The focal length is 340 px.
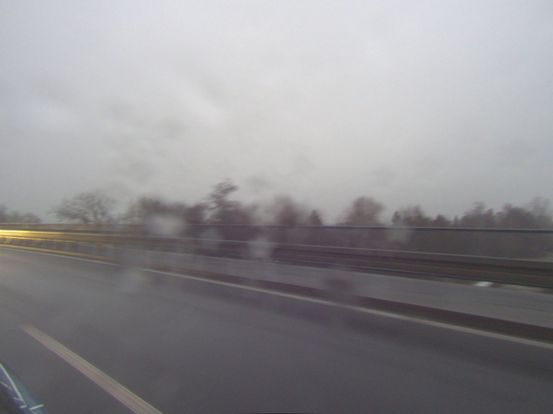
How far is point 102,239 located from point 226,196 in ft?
85.9

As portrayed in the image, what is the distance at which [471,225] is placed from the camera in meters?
5.97

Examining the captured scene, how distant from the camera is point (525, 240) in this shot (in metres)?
5.44

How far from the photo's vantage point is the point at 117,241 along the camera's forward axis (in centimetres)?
1193

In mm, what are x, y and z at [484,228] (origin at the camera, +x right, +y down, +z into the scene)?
(3565, 365, 5863)

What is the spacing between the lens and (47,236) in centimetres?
1596

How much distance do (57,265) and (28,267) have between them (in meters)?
0.69

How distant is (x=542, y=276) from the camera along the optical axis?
4.26m

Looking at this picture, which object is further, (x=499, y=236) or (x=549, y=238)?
(x=499, y=236)

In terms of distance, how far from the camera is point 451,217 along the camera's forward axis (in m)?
6.16

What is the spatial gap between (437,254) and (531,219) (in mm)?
1783

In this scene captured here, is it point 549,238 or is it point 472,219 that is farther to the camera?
point 472,219

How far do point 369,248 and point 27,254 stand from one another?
13298mm

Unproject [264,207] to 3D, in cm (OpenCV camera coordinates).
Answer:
(-126, 9, 3556)

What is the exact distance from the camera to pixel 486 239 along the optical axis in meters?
5.81

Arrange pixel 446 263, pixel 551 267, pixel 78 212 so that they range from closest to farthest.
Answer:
pixel 551 267 < pixel 446 263 < pixel 78 212

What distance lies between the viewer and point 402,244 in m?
5.73

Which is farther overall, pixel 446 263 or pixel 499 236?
pixel 499 236

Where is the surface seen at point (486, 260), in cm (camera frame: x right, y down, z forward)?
(289, 72, 471)

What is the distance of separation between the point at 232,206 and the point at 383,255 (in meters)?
32.5

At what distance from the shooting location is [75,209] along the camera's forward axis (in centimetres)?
5649

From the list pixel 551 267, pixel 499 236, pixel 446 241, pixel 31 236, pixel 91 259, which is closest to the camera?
pixel 551 267

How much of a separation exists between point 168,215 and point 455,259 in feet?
201
